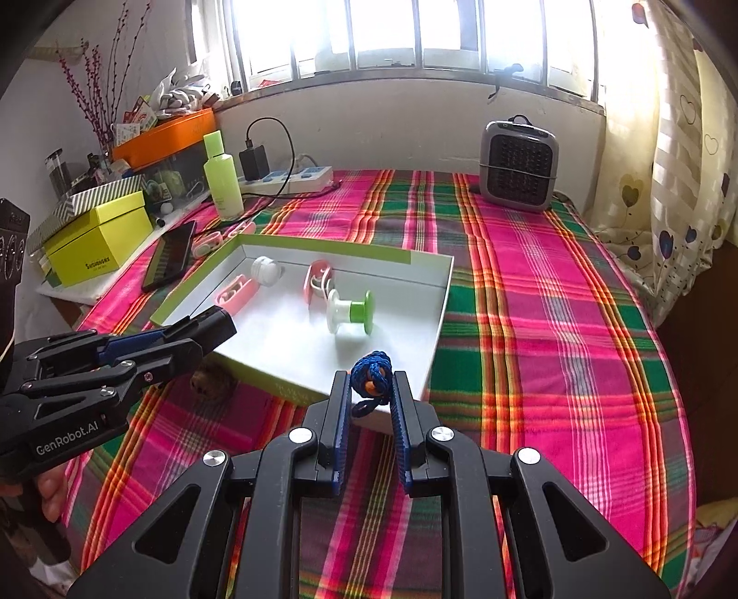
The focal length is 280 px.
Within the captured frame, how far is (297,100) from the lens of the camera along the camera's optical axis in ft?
1.667

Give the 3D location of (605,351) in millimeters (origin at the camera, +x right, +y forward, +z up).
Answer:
(209, 181, -37)

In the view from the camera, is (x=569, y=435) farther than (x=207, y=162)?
No

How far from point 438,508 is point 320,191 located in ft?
1.564

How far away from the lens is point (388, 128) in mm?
528

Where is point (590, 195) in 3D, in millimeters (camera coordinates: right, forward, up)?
(550, 493, 281)

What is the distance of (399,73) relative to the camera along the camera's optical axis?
43.7 centimetres

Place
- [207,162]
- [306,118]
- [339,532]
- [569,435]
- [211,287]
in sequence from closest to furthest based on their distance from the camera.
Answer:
[339,532]
[569,435]
[211,287]
[207,162]
[306,118]

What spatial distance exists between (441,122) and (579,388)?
56.4 centimetres

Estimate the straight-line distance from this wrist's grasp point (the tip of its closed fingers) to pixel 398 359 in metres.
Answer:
0.078

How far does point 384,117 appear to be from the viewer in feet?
1.685

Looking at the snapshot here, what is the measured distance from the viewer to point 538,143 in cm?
28.9

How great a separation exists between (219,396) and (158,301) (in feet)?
0.645

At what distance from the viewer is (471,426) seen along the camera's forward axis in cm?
16.1

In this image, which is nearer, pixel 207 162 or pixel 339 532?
pixel 339 532

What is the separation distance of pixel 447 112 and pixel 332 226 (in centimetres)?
39.3

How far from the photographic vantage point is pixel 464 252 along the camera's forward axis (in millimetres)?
294

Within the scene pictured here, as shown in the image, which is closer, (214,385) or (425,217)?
(214,385)

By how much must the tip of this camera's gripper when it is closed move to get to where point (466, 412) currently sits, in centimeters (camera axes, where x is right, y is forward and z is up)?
(6.4, 4.0, -3.1)

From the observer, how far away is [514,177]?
338 mm

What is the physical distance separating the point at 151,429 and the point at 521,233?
45.2cm

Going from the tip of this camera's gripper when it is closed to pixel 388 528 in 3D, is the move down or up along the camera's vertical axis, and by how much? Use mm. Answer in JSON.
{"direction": "down", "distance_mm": 85}

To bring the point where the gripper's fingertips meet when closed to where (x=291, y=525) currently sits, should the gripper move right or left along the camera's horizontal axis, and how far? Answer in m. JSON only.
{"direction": "left", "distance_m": 0.018}

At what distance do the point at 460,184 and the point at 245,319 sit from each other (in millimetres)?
415

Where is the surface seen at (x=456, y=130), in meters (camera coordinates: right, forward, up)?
(0.191, 0.499, 0.382)

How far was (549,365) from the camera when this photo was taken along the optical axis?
18.4cm

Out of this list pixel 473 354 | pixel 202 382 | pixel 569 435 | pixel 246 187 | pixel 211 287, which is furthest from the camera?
pixel 246 187
